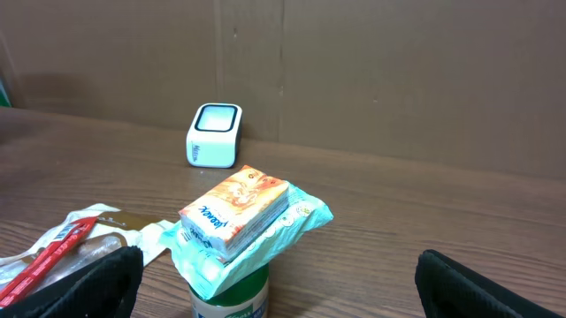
1. How far left or right of the fingertips is the barcode?
left: 24 centimetres
2. The gripper tips — how far from the snack packet @ x=226, y=217?
12 centimetres
3. With 8 centimetres more along my pointing direction, would I still be short of the barcode? True or false?
true
